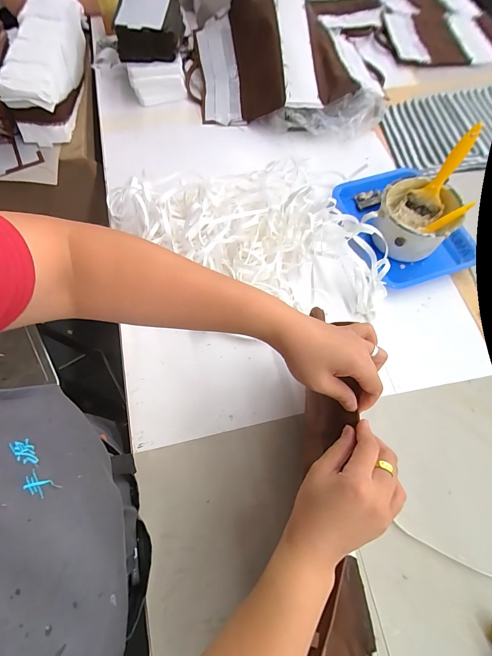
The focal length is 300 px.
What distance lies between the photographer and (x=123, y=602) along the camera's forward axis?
213 mm

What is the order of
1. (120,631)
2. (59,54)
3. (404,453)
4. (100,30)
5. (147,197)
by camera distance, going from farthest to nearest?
(100,30) > (59,54) > (147,197) > (404,453) > (120,631)

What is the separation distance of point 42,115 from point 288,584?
1.048 m

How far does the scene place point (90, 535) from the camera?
0.654 feet

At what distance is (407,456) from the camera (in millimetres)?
482

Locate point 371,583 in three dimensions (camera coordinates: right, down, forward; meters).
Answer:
(0.179, 0.366, 0.408)

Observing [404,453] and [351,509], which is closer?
[351,509]

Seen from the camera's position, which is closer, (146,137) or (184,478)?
(184,478)

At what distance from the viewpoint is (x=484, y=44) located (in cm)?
90.5

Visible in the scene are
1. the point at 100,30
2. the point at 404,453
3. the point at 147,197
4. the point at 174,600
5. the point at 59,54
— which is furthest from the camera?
the point at 100,30

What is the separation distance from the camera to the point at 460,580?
403 mm

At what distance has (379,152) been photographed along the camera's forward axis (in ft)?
2.597

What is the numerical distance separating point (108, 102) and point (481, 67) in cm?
104.6

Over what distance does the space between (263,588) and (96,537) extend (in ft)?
0.434

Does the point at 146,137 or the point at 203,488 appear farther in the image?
the point at 146,137

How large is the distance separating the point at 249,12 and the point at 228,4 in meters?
0.072

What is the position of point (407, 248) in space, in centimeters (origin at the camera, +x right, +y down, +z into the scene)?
(30.9, -14.7, 59.5)

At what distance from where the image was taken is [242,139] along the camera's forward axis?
2.705 ft

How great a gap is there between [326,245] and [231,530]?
492 mm

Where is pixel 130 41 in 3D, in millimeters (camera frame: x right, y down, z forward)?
(-287, -704, 812)

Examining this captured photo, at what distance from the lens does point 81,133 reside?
86.4 centimetres

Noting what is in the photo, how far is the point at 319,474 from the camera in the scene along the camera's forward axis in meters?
0.255

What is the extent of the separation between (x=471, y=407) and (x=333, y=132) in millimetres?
686
